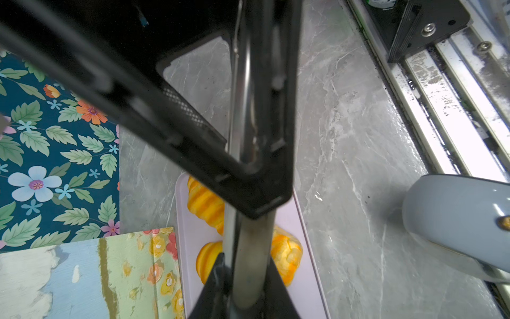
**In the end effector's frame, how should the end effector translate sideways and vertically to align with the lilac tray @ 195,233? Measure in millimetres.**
left by 99 millimetres, down by 206 millimetres

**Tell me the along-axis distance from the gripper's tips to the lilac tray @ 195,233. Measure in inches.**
roughly 8.4 inches

